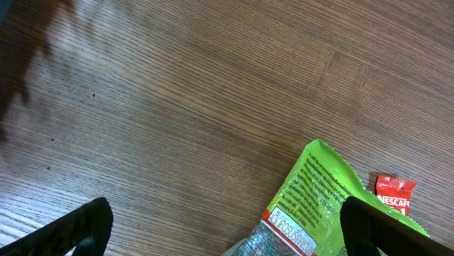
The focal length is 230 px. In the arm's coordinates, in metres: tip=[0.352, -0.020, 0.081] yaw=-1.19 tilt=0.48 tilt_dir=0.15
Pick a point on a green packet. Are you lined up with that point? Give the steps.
Green packet: pixel (322, 181)
Spot straight below the gripper: (212, 171)
Gap right in the image ~ 0.082 m
Gap up in the image ~ -0.005 m
Image right, in the arm's axes = (cos(yaw), sin(yaw)) = (cos(-1.19), sin(-1.19)) = (0.372, -0.928)
Image up, in the arm's axes = (-sin(yaw), cos(yaw)) = (0.928, 0.372)
Move = gap right * image right + gap up * image up = 0.082 * (0.372, -0.928) + (-0.005) * (0.928, 0.372) = (0.026, -0.078) m
New position = tip + move = (0.352, -0.020) + (0.026, -0.078) = (0.378, -0.098) m
Distance to move = sqrt(0.026**2 + (-0.078)**2) = 0.082 m
Lined up (within 0.02 m)? 0.082 >= 0.02, so no
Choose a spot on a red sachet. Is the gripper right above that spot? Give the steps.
Red sachet: pixel (394, 188)
Spot straight below the gripper: (212, 171)
Gap right in the image ~ 0.162 m
Gap up in the image ~ -0.015 m
Image right, in the arm's axes = (cos(yaw), sin(yaw)) = (cos(-1.19), sin(-1.19)) = (0.372, -0.928)
Image up, in the arm's axes = (-sin(yaw), cos(yaw)) = (0.928, 0.372)
Move = gap right * image right + gap up * image up = 0.162 * (0.372, -0.928) + (-0.015) * (0.928, 0.372) = (0.046, -0.156) m
New position = tip + move = (0.352, -0.020) + (0.046, -0.156) = (0.398, -0.176) m
Distance to move = sqrt(0.046**2 + (-0.156)**2) = 0.163 m
Lined up (within 0.02 m)? 0.163 >= 0.02, so no
